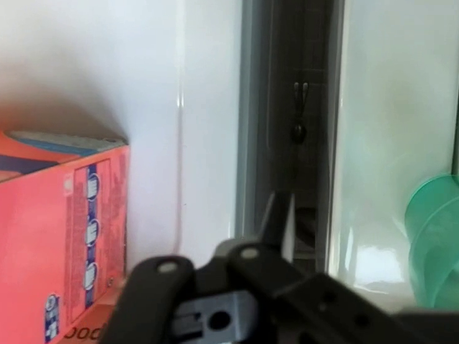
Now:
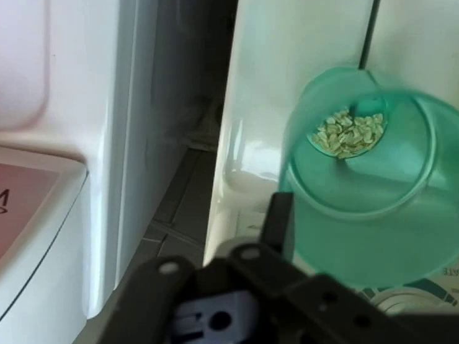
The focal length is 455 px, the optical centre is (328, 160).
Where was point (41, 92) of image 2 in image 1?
[174, 236]
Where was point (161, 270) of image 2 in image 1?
on the gripper
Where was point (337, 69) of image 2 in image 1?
[434, 179]
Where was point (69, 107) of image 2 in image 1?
[198, 247]
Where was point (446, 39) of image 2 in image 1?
out of view
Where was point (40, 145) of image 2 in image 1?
hidden
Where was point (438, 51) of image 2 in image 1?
out of view
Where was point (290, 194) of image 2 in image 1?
on the gripper
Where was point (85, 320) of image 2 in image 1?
out of view
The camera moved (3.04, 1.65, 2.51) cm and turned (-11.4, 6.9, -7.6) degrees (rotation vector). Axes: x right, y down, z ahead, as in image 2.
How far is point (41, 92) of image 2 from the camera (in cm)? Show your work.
In image 1: (174, 236)
Lens distortion: small
With the camera's turn undone = (174, 236) rotated by (11.4, -6.9, 7.6) degrees = (109, 121)
Parallax in x = 109 - 41 = 68 px
Pixels from centre = 109 - 328 = -219 px
Depth = (focal length * move right - pixels from centre * move ahead) / parallax = (455 * 3.04 - (-219) * 2.51) / 68 = (1383.2 - (-549.69)) / 68 = 1932.89 / 68 = 28.4 cm
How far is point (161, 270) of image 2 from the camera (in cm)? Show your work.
In image 1: it moves with the camera, so can't triangulate
Depth by eye: about 10.5 cm
